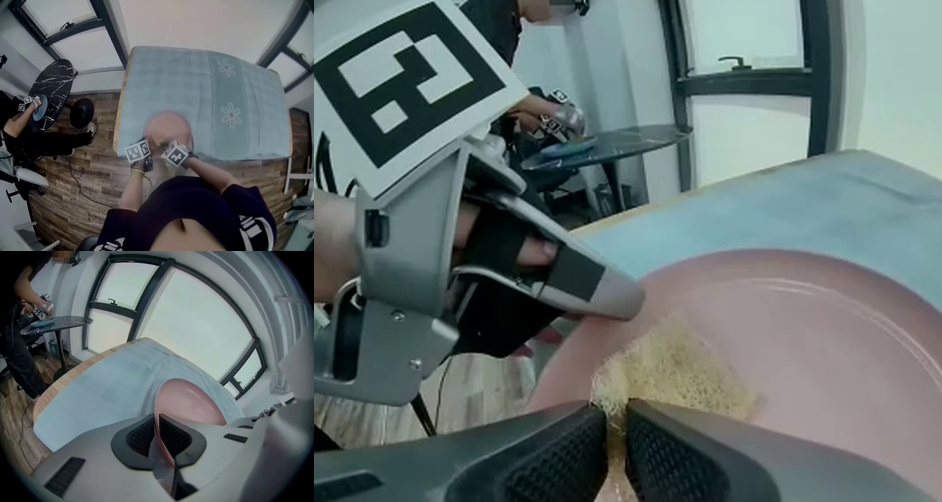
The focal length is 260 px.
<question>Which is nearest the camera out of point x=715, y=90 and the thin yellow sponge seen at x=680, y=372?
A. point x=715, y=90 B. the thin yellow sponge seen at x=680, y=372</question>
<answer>B</answer>
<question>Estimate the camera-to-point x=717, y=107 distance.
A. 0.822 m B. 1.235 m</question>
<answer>B</answer>
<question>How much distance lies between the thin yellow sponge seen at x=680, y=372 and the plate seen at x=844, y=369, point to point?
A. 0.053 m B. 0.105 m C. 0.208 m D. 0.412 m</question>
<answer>B</answer>
